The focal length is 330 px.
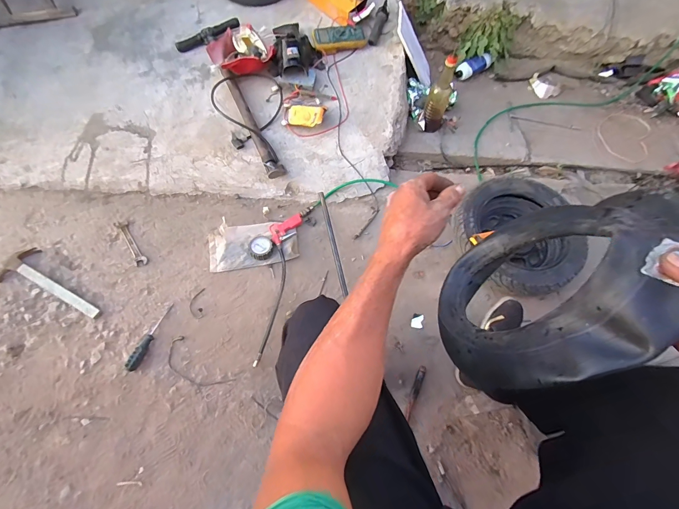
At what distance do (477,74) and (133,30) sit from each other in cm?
141.8

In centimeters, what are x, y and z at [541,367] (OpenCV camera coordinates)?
(24.7, 13.8, 41.1)

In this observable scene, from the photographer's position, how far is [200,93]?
1.165m

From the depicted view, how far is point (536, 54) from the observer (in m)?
1.485

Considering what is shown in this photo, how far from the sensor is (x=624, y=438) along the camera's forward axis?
48.1 centimetres

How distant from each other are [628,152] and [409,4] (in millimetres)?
1065

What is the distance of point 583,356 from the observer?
37.9 centimetres

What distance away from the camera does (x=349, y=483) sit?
367mm

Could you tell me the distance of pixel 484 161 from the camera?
1.221m

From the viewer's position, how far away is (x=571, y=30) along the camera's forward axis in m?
1.402

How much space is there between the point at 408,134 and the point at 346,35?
426 millimetres

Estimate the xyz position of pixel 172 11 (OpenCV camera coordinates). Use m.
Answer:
(-0.665, -0.965, 1.273)

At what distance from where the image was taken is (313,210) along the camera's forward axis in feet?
3.530

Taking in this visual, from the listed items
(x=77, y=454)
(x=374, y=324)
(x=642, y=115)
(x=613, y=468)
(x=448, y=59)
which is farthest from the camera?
(x=642, y=115)

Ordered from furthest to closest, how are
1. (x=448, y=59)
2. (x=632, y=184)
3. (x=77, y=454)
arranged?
(x=632, y=184)
(x=448, y=59)
(x=77, y=454)

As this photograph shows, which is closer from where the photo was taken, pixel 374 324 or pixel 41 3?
pixel 374 324

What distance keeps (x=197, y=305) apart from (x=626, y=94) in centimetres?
190.4

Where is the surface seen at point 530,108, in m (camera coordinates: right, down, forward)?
(0.776, -0.596, 1.360)

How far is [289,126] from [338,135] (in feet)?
0.555

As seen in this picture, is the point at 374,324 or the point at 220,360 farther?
the point at 220,360

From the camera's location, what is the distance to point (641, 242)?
1.204 feet

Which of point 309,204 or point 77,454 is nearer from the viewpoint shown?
point 77,454

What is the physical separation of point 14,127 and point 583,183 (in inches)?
80.28
